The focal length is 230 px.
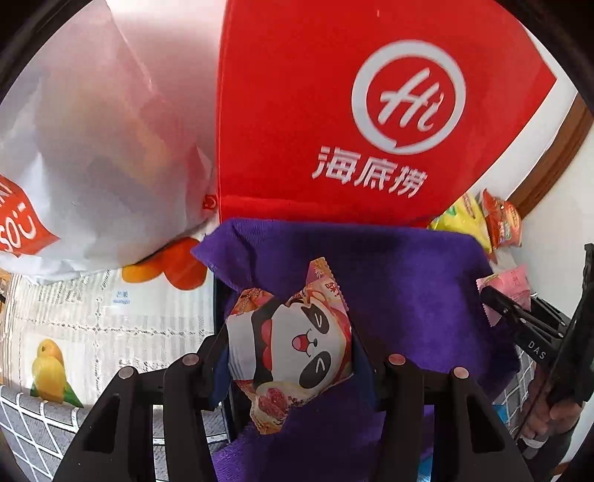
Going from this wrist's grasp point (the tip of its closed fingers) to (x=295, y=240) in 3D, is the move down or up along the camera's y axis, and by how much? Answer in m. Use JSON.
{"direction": "up", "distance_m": 0.049}

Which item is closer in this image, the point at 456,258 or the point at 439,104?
the point at 439,104

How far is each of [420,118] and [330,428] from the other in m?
0.221

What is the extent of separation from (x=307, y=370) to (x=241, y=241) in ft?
0.378

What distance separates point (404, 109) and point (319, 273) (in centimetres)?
11.5

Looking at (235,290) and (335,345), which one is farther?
(235,290)

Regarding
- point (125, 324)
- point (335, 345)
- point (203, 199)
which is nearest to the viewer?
point (335, 345)

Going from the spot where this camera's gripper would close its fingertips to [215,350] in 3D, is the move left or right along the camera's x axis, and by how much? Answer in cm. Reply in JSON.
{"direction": "left", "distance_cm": 3.0}

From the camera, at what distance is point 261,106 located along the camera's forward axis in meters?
0.102

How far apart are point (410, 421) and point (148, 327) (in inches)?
6.84

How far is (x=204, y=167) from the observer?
19.3 cm

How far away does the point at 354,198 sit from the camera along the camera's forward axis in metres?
0.174

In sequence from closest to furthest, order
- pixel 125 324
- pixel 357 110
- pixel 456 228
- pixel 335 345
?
pixel 335 345
pixel 357 110
pixel 125 324
pixel 456 228

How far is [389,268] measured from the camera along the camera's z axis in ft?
0.715

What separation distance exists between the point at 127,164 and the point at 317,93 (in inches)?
4.43

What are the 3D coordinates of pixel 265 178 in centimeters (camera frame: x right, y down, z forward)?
(-1.9, -5.4, 15.1)

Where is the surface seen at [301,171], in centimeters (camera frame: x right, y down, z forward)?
(0.6, -5.9, 14.8)

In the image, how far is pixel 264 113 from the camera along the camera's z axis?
4.18 inches

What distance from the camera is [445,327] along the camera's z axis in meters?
0.198

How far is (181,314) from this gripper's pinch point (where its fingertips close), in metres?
0.089

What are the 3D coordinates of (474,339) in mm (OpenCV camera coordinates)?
(216, 97, 194)

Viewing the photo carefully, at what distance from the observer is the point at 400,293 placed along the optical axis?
0.207 metres

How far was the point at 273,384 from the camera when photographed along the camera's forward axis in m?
0.073

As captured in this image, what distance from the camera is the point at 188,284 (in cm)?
17.0

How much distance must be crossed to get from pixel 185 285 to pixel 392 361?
15.8 cm

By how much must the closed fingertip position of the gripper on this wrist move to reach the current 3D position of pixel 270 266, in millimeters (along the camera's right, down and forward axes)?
(-18, -28, 59)
